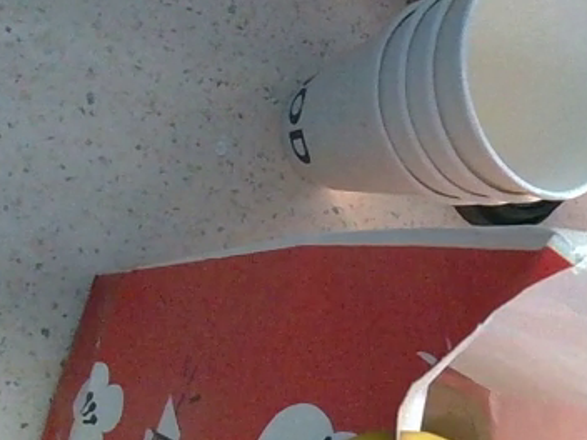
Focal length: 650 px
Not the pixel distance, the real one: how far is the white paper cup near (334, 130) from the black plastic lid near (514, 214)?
6.4 inches
